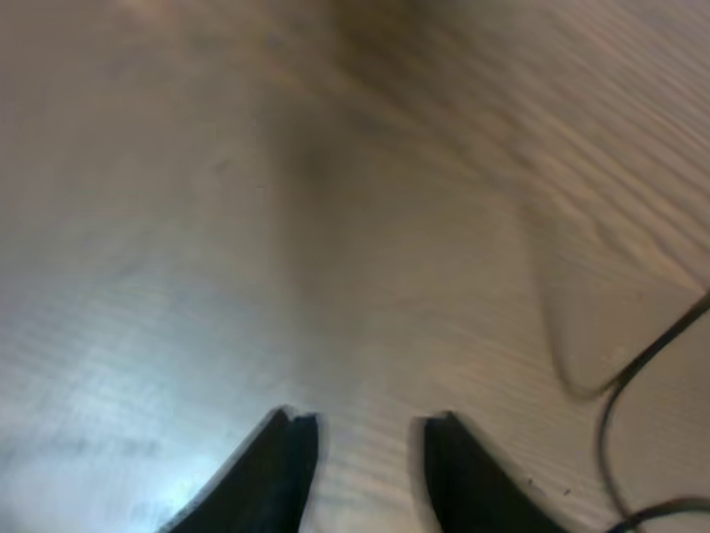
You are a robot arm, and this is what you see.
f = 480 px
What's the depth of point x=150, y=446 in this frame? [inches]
8.9 inches

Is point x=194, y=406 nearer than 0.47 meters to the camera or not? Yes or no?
yes

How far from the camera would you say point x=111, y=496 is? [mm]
224 millimeters

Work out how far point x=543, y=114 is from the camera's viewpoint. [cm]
26.8 centimeters

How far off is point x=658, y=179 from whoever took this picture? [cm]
28.9 centimeters

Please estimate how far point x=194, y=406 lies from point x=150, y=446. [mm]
27 millimeters

